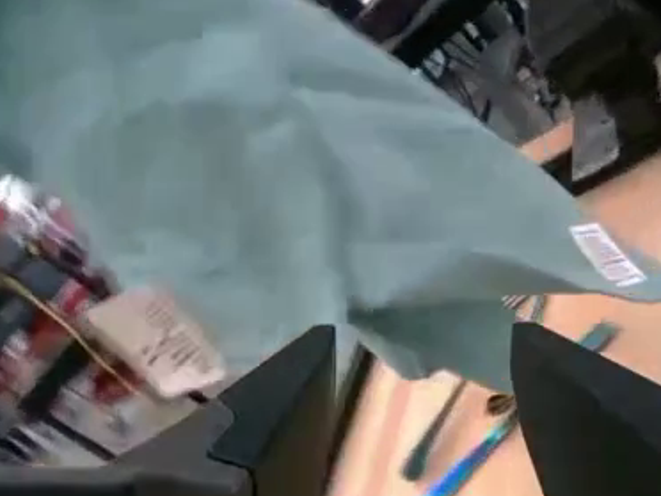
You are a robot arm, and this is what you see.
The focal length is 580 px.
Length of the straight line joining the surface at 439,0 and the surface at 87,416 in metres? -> 4.01 m
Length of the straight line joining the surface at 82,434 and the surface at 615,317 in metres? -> 2.99 m
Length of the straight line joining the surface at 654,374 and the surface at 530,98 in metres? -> 2.47 m
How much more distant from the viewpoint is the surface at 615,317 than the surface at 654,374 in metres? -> 0.06 m
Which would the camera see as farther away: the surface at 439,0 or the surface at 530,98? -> the surface at 530,98
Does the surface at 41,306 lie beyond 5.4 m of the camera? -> no
